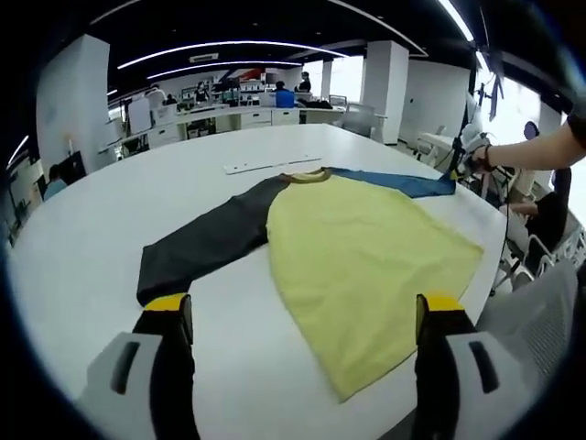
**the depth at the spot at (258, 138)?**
78.7 cm.

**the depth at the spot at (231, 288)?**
21.2 cm.

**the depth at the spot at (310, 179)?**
44.7 cm.

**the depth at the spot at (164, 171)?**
50.1 cm.

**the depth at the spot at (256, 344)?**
16.0 cm.

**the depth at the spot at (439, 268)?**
24.0 cm.

